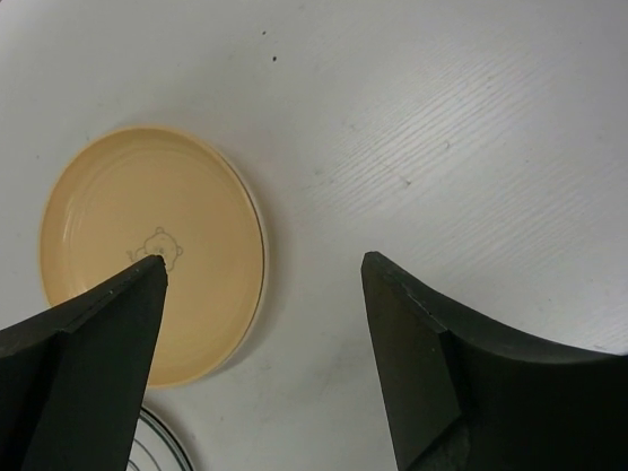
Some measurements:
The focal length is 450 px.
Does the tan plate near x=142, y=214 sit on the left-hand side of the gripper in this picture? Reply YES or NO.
YES.
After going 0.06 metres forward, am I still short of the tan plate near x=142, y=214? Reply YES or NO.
YES.
